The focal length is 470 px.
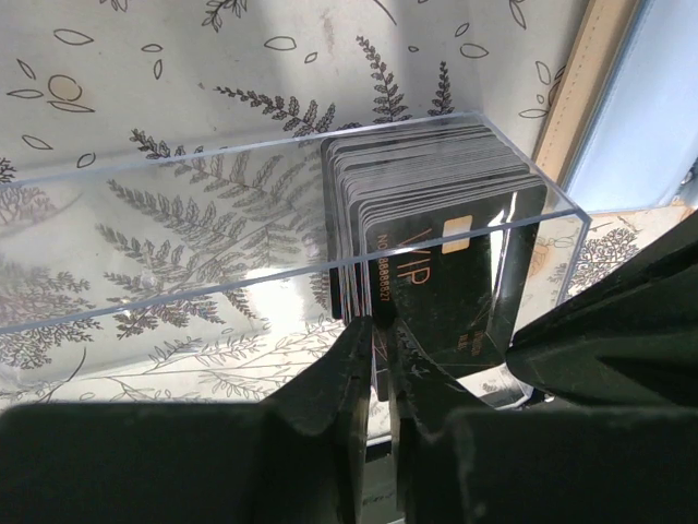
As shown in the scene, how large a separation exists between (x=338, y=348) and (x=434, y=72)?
9.3cm

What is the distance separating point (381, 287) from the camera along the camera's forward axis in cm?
13.5

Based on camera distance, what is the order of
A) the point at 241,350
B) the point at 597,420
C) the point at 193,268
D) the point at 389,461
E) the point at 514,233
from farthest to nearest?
the point at 389,461
the point at 241,350
the point at 193,268
the point at 514,233
the point at 597,420

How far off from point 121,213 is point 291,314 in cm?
7.9

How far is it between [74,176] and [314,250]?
0.082m

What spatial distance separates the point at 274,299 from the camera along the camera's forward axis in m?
0.198

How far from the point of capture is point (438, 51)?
143 mm

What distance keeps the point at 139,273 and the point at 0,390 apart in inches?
3.37

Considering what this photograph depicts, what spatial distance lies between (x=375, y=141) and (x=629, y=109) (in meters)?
0.093

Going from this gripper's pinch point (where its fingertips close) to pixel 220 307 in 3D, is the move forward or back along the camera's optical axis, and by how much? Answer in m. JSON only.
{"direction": "forward", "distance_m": 0.046}

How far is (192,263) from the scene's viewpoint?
0.580ft

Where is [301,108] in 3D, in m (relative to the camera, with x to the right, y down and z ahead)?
(-0.014, -0.047, 0.147)

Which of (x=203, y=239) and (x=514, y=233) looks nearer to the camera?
(x=514, y=233)

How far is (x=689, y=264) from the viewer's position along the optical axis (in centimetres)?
8.3

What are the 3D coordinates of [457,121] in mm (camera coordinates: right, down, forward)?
(37, -47, 157)

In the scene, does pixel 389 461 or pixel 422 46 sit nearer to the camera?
pixel 422 46

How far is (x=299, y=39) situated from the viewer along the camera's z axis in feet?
0.439

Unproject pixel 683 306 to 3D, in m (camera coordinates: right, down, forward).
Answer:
(0.057, 0.008, 0.075)

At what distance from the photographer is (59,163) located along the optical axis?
0.472 ft

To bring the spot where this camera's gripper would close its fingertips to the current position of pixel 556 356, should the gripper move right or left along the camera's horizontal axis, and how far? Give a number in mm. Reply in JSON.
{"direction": "right", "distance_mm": 43}

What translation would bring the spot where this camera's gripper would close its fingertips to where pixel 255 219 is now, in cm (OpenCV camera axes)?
(-4.2, -3.5, 2.1)

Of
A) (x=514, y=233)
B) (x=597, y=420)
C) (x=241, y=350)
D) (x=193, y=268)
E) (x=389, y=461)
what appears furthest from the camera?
(x=389, y=461)

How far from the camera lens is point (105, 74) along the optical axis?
0.428 feet

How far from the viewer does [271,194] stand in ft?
0.539

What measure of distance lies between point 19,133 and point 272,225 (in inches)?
3.02

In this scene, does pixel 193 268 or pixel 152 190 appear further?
pixel 193 268

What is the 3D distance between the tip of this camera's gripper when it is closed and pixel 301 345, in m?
0.082
